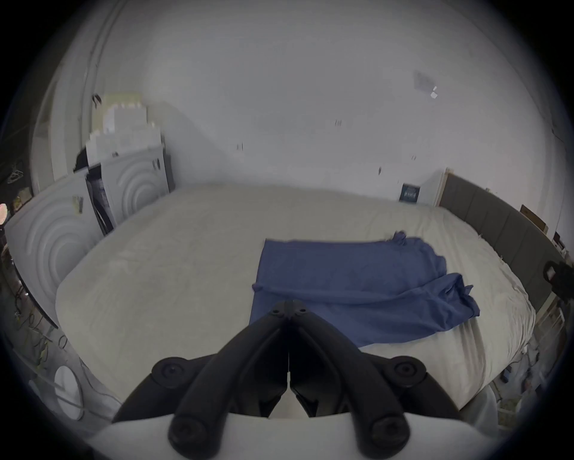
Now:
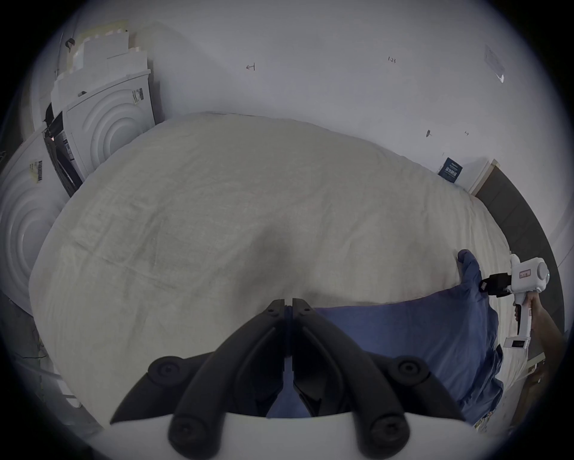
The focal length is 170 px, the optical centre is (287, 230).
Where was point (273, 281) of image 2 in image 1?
[263, 267]
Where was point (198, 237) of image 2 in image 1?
[222, 252]
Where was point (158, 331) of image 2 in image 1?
[201, 294]
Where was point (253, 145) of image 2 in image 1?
[247, 206]
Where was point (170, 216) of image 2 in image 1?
[204, 245]
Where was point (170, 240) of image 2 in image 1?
[206, 255]
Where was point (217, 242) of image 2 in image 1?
[233, 254]
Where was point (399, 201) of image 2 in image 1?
[346, 225]
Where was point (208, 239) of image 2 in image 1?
[228, 253]
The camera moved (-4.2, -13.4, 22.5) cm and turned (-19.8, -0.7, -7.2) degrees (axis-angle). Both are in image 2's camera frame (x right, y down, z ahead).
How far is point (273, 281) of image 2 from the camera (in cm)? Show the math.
In image 1: (263, 267)
Lens distortion: small
Without the rotation = (263, 267) rotated by (19.8, 0.7, 7.2) degrees = (265, 205)
Shift in y = 205 − 281 = -76 px
Pixels from centre = 205 − 230 = -25 px
Depth = (focal length × move down − pixels from centre × move ahead) ÷ shift = (170 × (-13.4) − (-25) × 22.5) ÷ (-76) = (-2278 − (-562.5)) ÷ (-76) = -1715.5 ÷ (-76) = 22.6 cm
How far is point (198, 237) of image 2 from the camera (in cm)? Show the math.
In image 1: (222, 252)
Lens distortion: too large to triangulate
Depth ≈ 24.6 cm
